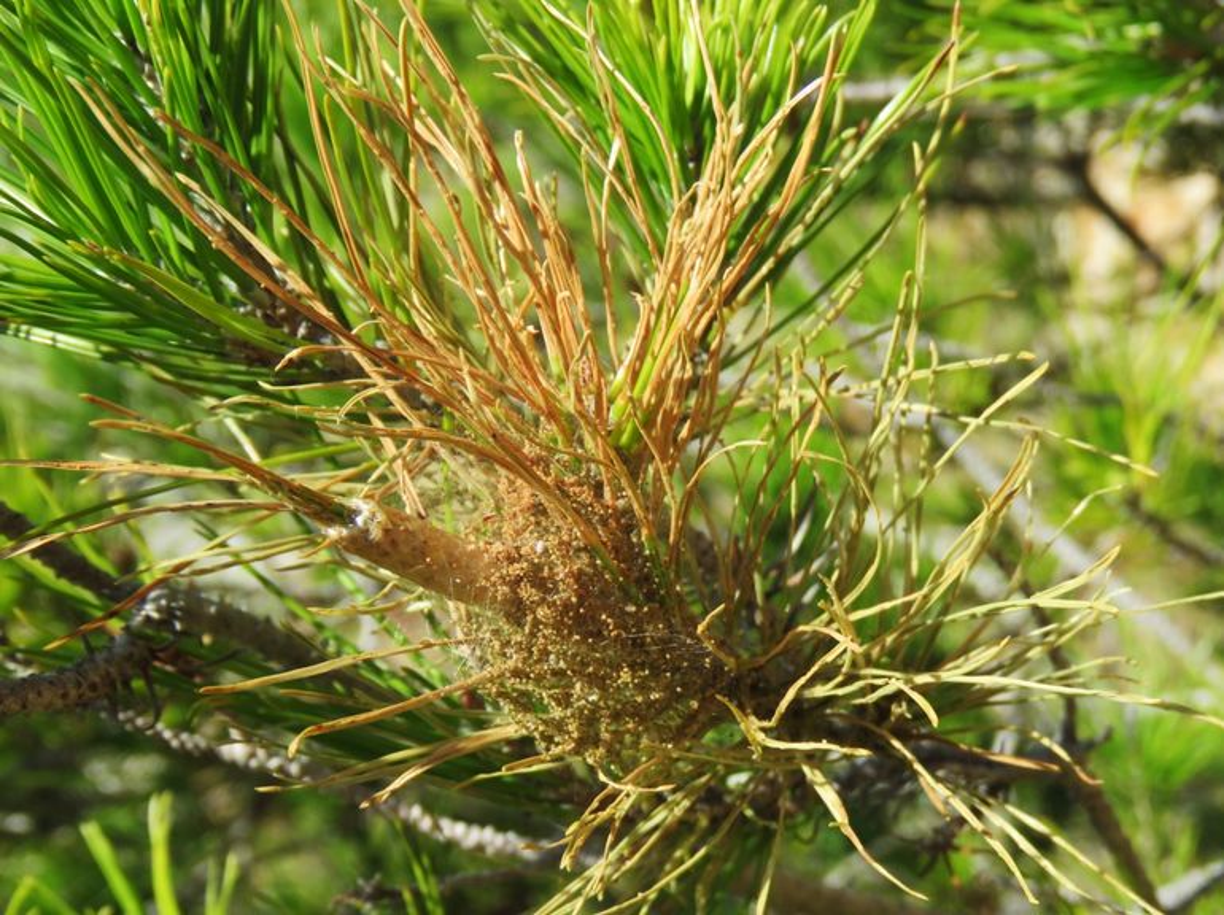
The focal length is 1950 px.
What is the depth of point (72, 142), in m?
0.32
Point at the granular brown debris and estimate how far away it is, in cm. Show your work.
Location: (585, 629)
Edges: (509, 480), (646, 753)
Apparent size = √((646 - 509)² + (753 - 480)²) = 305 px
Physical size ≈ 5.0 cm
Depth = focal length · physical size / apparent size = 1950 · 5.0 / 305 = 32.0 cm
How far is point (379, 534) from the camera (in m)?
0.30
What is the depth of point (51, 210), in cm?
32.2
